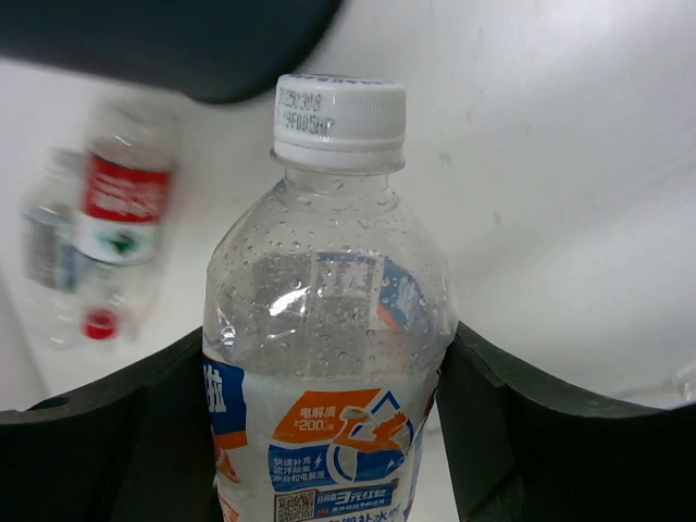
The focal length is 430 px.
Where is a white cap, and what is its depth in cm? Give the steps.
Pixel: (337, 122)
Endpoints: (274, 118), (405, 128)
Size in pixels = sqrt((405 - 274)^2 + (128 - 118)^2) = 131 px
Actual size ≈ 3.2 cm
Depth = focal length * actual size / size in pixels = 430 * 3.2 / 131 = 10.5 cm
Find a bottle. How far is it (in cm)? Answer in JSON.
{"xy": [49, 206], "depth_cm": 38.5}
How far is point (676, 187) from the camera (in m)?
0.20
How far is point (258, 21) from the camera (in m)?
0.24
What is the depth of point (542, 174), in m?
0.23
